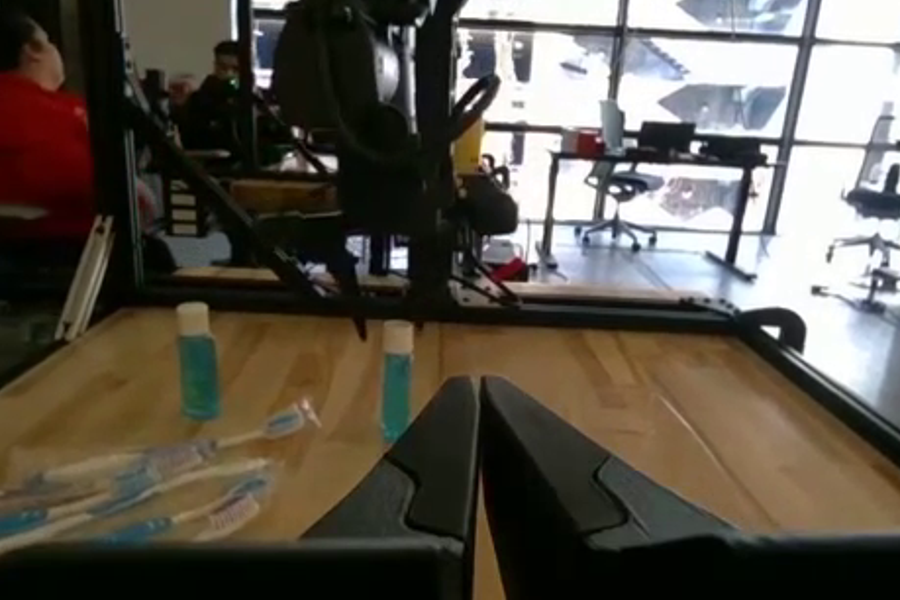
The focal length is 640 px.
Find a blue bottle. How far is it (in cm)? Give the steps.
Pixel: (199, 348)
Edges: (196, 302), (202, 419)
Size in pixels = sqrt((202 - 196)^2 + (419 - 302)^2) = 117 px
Physical size: about 9.3 cm
Depth = focal length * physical size / size in pixels = 640 * 9.3 / 117 = 50.9 cm
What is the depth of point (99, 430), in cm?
47.8
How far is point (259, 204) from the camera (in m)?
1.711
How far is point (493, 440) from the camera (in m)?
0.089
